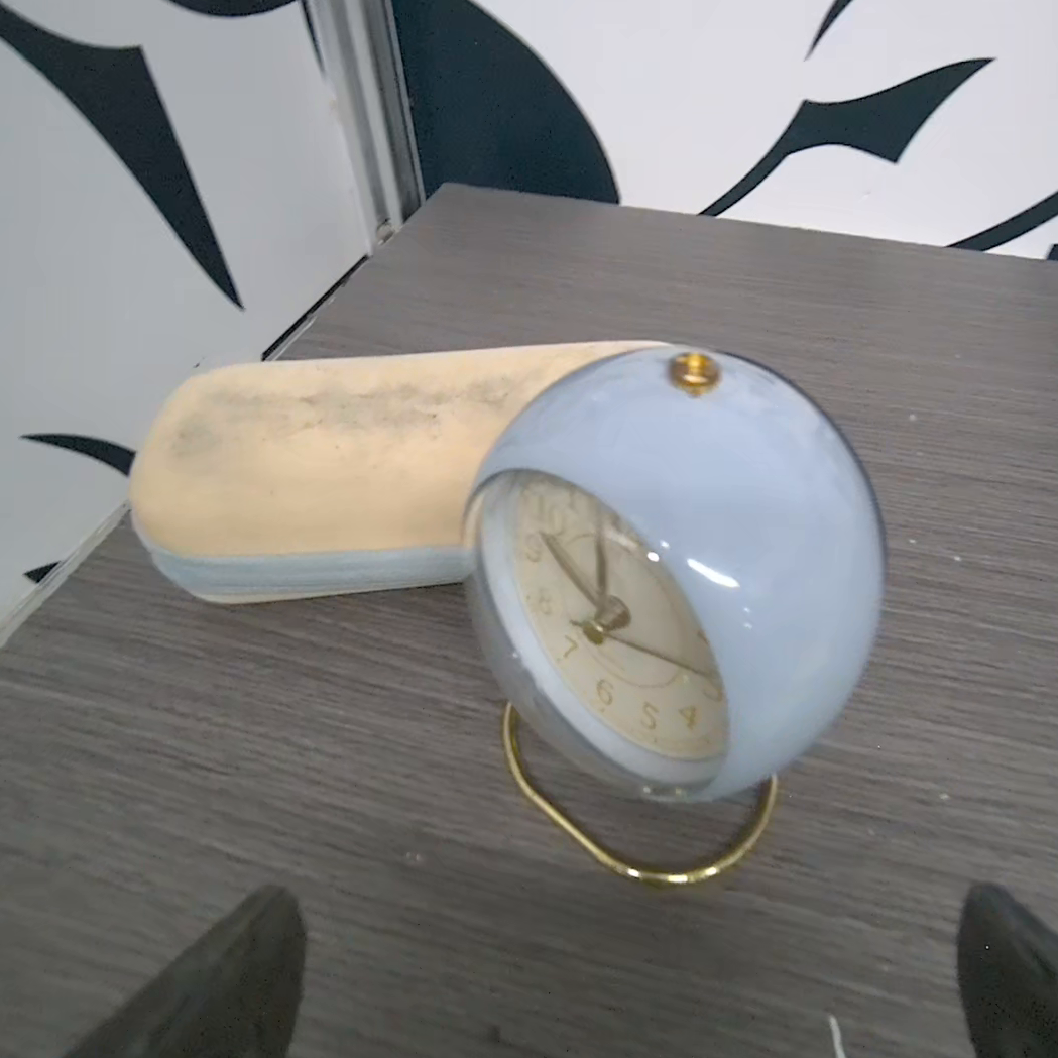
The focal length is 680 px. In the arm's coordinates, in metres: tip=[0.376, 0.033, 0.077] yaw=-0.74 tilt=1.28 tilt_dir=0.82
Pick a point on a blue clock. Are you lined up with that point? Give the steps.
Blue clock: pixel (676, 582)
Going straight down, the gripper lands at: (604, 1041)
Error right in the picture ≈ 0.010 m
Error up in the picture ≈ 0.040 m
Picture right, in the arm's axes = (cos(yaw), sin(yaw)) = (cos(-0.74), sin(-0.74)) = (0.738, -0.674)
Picture up, in the arm's axes = (-sin(yaw), cos(yaw)) = (0.674, 0.738)
Move = error right · picture right + error up · picture up = 0.010 · (0.738, -0.674) + 0.040 · (0.674, 0.738) = (0.034, 0.023) m
Goal = tip + move = (0.376, 0.033) + (0.034, 0.023) = (0.410, 0.056) m
Distance to move = √(0.034² + 0.023²) = 0.041 m
Lined up (within 0.02 m)? 0.041 ≥ 0.02, so no
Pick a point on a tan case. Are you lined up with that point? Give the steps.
Tan case: pixel (339, 476)
Going straight down, the gripper lands at: (604, 1041)
Error right in the picture ≈ -0.072 m
Error up in the picture ≈ 0.110 m
Picture right, in the arm's axes = (cos(yaw), sin(yaw)) = (cos(-0.74), sin(-0.74)) = (0.738, -0.674)
Picture up, in the arm's axes = (-sin(yaw), cos(yaw)) = (0.674, 0.738)
Move = error right · picture right + error up · picture up = -0.072 · (0.738, -0.674) + 0.110 · (0.674, 0.738) = (0.021, 0.130) m
Goal = tip + move = (0.376, 0.033) + (0.021, 0.130) = (0.397, 0.163) m
Distance to move = √(0.021² + 0.130²) = 0.132 m
Lined up (within 0.02 m)? 0.132 ≥ 0.02, so no
